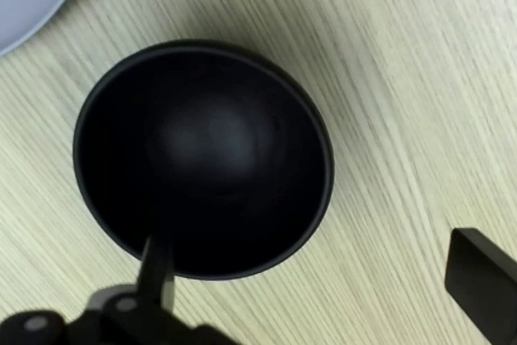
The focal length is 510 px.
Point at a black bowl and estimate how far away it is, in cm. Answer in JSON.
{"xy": [202, 145], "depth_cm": 27.9}
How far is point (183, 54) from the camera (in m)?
0.218
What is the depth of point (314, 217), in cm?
22.9
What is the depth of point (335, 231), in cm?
30.8
